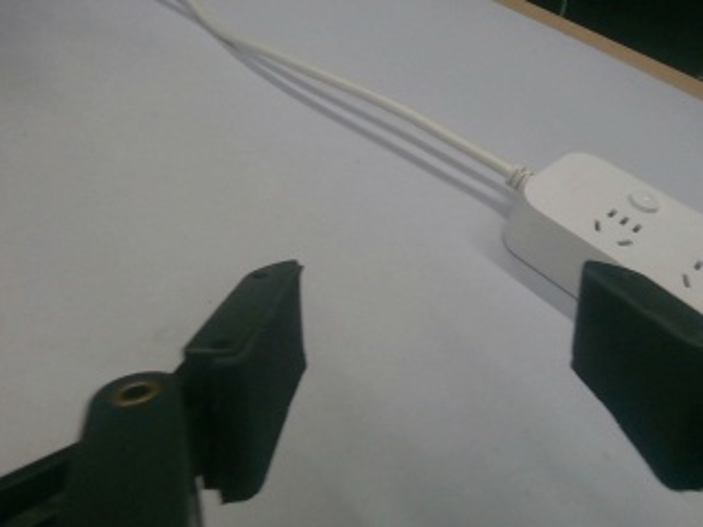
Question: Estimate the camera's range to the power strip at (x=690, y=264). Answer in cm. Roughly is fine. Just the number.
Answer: 19

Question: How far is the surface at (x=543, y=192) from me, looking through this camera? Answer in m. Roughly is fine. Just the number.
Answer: 0.21

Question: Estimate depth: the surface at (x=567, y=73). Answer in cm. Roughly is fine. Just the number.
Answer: 37

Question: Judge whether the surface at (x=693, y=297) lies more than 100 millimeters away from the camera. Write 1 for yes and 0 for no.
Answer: 1

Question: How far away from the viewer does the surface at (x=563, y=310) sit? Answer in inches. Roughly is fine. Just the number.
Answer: 8

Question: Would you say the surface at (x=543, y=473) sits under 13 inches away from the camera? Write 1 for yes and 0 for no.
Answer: 1

